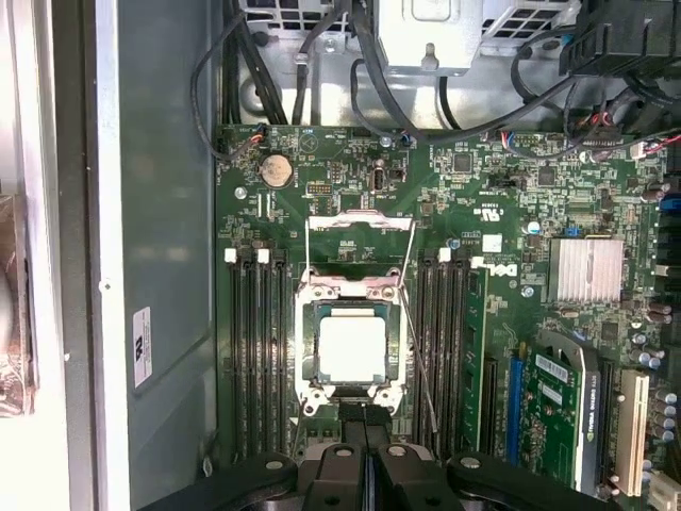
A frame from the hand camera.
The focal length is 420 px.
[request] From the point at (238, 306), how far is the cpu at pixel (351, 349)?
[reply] Around 0.080 m
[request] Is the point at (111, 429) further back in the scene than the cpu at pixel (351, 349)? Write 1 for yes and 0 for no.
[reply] 0
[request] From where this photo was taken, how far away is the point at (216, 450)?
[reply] Around 0.289 m
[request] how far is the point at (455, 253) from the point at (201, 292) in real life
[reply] Around 0.162 m
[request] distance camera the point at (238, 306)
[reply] Around 0.281 m
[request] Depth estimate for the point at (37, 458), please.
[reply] Around 0.308 m
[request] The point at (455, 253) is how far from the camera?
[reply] Around 0.272 m
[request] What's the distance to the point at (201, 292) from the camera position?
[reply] Around 0.257 m
